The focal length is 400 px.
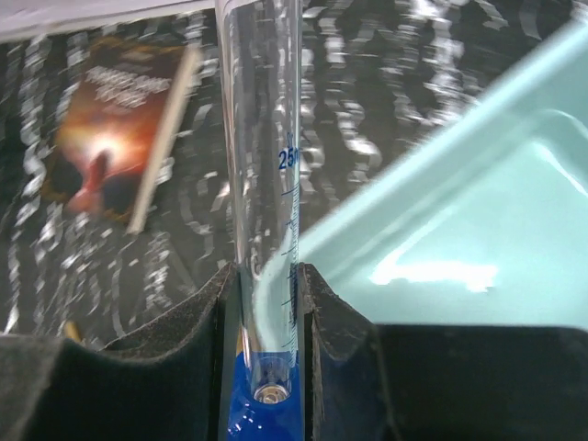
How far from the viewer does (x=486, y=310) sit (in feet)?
1.103

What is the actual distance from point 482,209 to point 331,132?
6.19 inches

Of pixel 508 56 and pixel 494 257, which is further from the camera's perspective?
pixel 508 56

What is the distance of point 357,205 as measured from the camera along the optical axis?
23.4 centimetres

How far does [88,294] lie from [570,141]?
1.589 feet

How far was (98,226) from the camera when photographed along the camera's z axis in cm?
44.1

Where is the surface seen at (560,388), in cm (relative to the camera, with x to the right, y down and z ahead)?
(2.1, 1.3, 3.1)

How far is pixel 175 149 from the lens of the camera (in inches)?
17.06

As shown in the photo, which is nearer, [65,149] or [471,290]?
[471,290]

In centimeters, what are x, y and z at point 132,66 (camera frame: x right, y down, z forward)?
(-18.4, -17.5, 45.1)

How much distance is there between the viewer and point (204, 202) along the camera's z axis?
41.7 cm

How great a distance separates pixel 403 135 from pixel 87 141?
13.66 inches

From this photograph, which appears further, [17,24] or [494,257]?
[17,24]

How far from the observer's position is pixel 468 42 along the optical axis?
38.0cm

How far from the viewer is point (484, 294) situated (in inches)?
13.33

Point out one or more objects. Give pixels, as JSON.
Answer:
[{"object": "clear blue-ended graduated tube", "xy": [262, 138]}]

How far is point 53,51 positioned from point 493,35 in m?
0.505

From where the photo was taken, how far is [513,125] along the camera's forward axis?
0.294 meters
